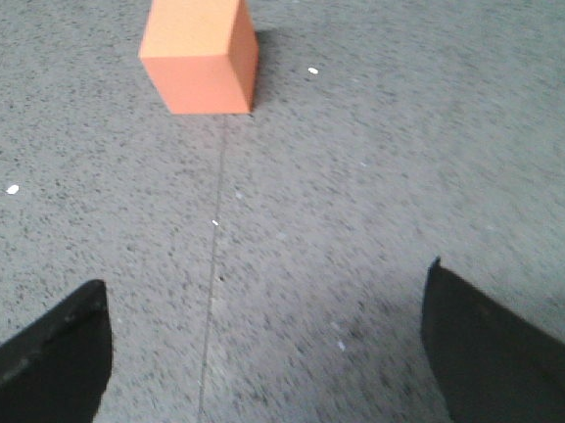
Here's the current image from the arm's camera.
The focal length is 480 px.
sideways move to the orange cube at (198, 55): left: 0.041 m
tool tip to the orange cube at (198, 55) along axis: 0.208 m
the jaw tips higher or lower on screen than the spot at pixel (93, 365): higher
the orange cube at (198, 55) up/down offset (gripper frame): up: 0.036 m
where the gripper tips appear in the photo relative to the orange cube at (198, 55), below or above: below
